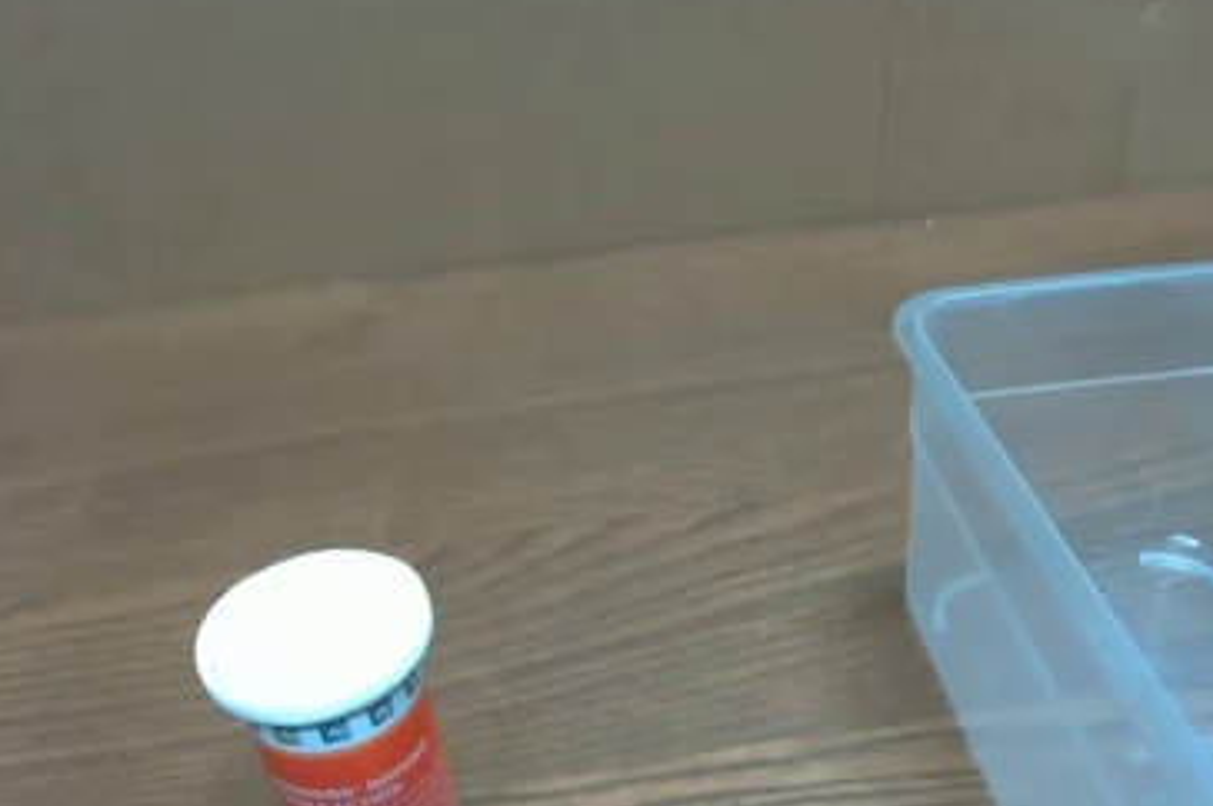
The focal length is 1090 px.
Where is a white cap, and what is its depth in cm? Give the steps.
Pixel: (318, 637)
Endpoints: (199, 676), (427, 600)
Size in the image = sqrt((427 - 199)^2 + (676 - 600)^2) = 240 px
Physical size ≈ 3.3 cm
Distance = focal length * physical size / size in the image = 1090 * 3.3 / 240 = 15.0 cm
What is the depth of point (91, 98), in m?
0.51
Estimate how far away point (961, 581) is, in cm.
29.4
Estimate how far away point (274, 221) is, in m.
0.56
